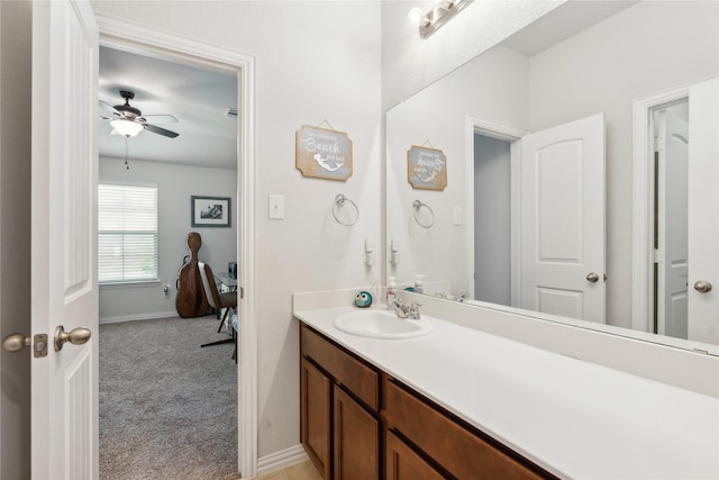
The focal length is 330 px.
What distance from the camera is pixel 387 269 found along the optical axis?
1985mm

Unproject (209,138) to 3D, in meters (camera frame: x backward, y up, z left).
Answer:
(-3.98, 1.22, 1.81)

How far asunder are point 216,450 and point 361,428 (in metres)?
1.17

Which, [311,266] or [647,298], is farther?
[311,266]

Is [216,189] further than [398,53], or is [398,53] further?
[216,189]

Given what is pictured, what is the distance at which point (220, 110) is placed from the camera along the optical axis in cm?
320

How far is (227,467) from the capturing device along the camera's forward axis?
66.7 inches

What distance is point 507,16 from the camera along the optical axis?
129 cm

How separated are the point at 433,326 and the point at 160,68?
255 cm

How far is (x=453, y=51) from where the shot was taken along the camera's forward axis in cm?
153

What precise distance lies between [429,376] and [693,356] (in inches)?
25.7

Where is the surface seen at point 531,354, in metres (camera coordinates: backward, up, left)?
(-1.10, -0.38, -0.57)

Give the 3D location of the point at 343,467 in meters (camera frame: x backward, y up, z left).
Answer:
(-1.28, -0.88, 0.06)

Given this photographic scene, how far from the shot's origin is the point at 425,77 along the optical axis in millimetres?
1702

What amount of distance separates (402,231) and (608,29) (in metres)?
1.18

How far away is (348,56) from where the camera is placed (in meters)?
1.91

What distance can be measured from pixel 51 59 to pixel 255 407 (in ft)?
5.01

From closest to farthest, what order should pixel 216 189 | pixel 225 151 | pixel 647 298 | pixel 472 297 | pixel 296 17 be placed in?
pixel 647 298
pixel 472 297
pixel 296 17
pixel 225 151
pixel 216 189

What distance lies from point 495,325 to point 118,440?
7.21ft

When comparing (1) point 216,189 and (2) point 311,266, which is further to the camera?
(1) point 216,189

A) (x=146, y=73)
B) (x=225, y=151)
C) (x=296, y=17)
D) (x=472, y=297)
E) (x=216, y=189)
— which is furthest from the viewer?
(x=216, y=189)

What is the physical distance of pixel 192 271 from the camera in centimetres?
504

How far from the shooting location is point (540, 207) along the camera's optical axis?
47.4 inches
